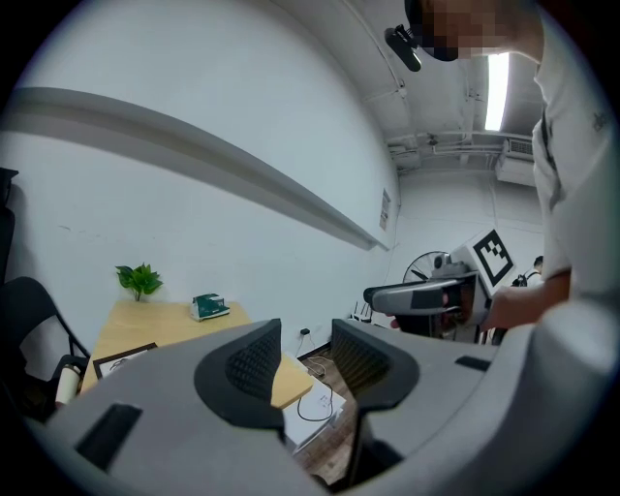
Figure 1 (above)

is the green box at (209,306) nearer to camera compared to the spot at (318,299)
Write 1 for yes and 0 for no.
1
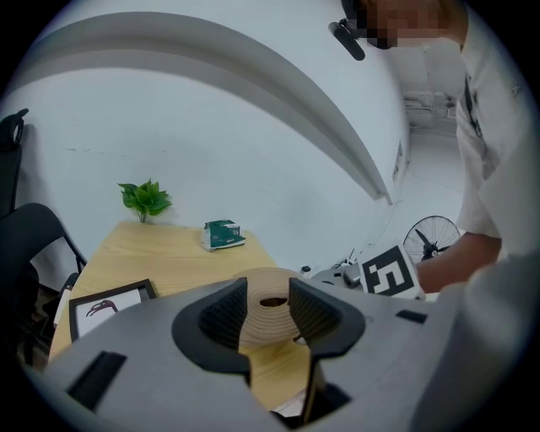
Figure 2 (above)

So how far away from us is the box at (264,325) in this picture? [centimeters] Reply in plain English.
Roughly 18.4 cm from the viewpoint.
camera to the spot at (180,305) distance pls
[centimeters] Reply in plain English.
The camera is 5.9 cm from the spot at (180,305).
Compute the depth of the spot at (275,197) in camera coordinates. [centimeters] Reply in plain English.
Its depth is about 68.7 cm.
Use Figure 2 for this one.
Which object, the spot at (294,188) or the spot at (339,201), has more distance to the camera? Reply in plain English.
My answer is the spot at (339,201).
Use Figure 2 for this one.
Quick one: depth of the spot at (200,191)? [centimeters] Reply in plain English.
Its depth is about 48.9 cm.
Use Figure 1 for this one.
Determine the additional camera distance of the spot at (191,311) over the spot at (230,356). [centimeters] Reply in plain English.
Depth difference is 43.3 cm.
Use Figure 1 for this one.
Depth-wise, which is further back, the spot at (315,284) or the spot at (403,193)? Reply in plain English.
Farther: the spot at (403,193)
